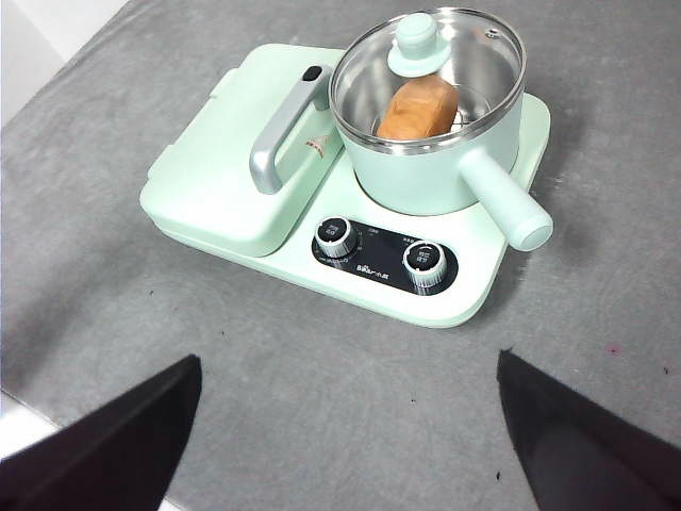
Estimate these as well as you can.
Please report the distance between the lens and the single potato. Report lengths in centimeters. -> 37.4 centimetres.
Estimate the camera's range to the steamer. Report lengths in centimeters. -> 36.8 centimetres.
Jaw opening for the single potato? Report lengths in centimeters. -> 5.2 centimetres.
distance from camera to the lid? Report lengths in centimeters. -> 35.3 centimetres.
